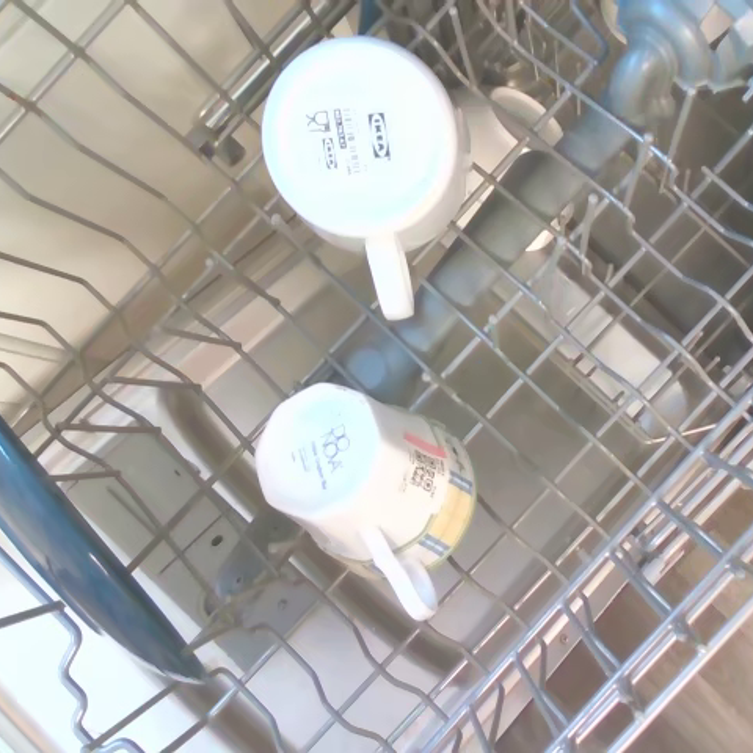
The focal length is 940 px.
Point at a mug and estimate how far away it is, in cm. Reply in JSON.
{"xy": [369, 474], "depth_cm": 39.0}
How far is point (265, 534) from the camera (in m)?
0.554
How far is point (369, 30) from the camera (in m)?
0.551
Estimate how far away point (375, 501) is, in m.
0.398
